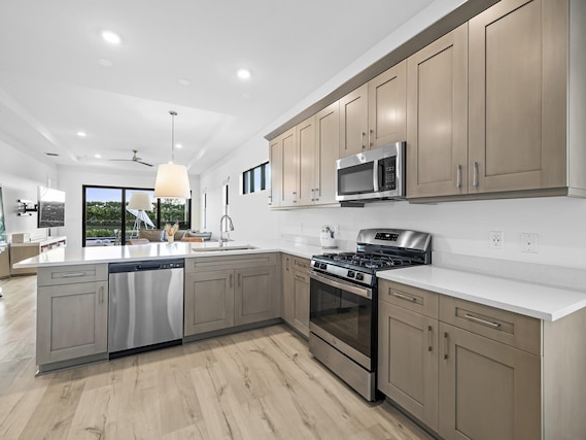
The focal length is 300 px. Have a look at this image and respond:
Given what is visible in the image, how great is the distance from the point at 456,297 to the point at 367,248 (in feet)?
4.07

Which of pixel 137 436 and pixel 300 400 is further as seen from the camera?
pixel 300 400

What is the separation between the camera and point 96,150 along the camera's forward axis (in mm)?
6960

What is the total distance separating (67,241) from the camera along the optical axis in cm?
844

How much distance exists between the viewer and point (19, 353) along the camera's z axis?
103 inches

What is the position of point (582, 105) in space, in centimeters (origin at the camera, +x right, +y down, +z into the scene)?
(131, -52, 135)

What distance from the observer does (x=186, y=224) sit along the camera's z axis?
10.3 m

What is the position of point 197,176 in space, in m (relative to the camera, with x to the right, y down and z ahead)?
(-3.39, -1.53, 10.42)

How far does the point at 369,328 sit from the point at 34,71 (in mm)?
3816

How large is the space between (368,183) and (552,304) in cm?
133

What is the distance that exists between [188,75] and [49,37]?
1.09 meters

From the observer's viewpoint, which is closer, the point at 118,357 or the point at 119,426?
the point at 119,426

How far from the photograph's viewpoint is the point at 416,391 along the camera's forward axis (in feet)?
5.53

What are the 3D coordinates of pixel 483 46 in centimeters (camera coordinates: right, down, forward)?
(102, -92, 158)

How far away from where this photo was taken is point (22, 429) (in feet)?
5.61

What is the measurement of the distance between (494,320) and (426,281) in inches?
14.7

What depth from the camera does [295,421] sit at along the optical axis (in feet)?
5.94

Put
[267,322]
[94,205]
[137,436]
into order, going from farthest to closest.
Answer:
[94,205] > [267,322] > [137,436]

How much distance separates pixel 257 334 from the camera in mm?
3108

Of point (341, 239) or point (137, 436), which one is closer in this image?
point (137, 436)

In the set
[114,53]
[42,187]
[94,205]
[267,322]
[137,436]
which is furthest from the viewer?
[94,205]

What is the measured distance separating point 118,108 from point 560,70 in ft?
16.2

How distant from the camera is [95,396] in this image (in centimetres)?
203
